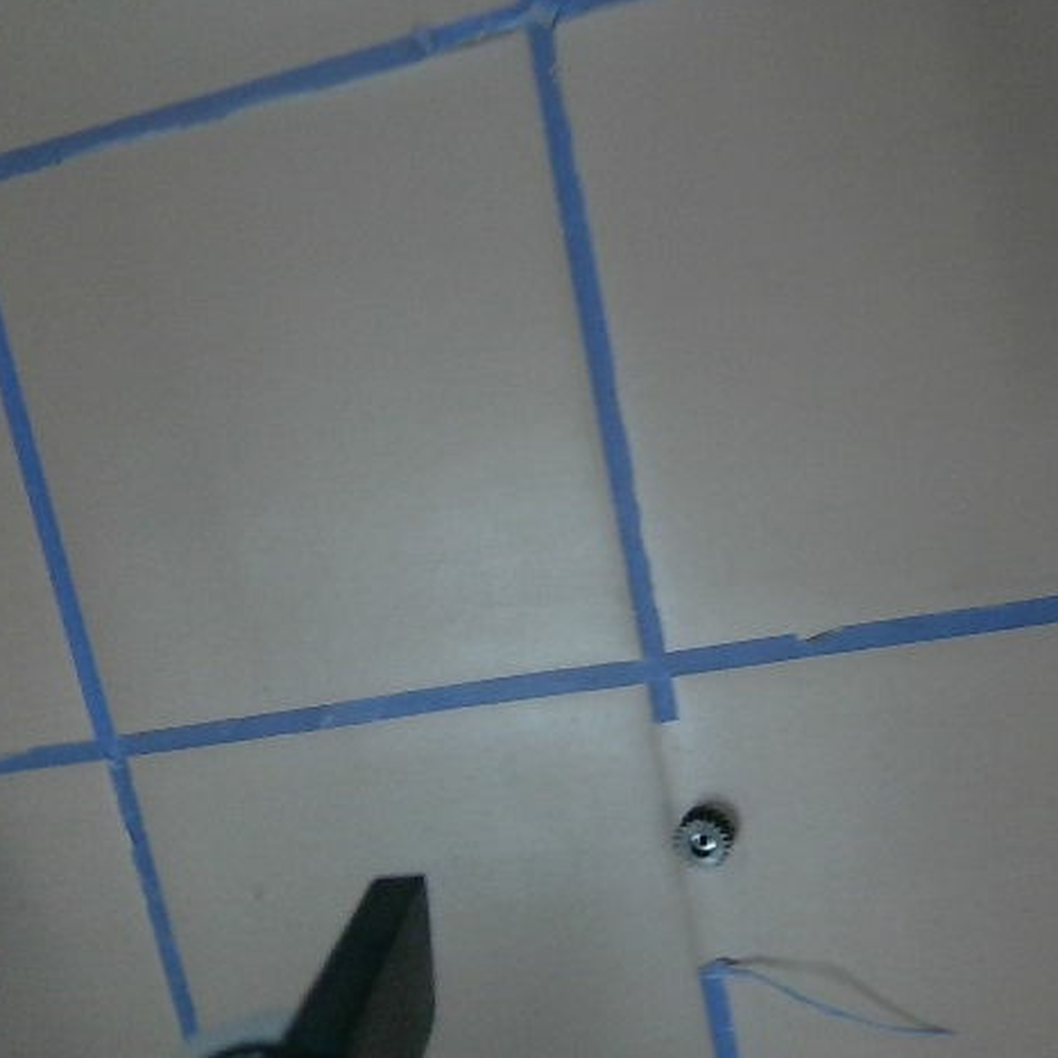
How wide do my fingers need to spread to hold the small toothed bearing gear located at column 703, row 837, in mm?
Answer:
23 mm.
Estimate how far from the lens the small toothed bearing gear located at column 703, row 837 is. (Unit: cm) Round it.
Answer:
41 cm.
